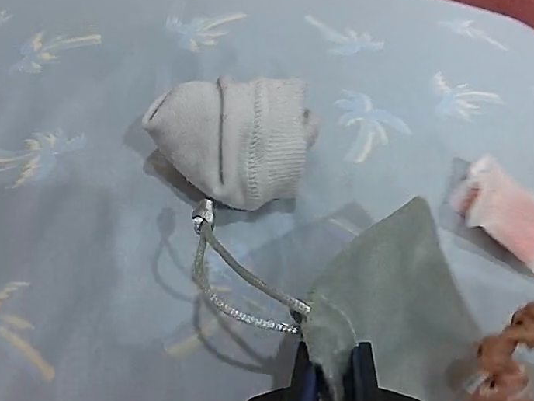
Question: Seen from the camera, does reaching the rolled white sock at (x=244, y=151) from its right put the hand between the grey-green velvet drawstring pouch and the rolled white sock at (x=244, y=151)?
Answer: yes

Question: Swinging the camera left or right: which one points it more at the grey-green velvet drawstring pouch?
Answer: right

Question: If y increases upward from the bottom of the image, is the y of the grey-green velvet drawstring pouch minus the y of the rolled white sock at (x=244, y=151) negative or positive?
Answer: negative

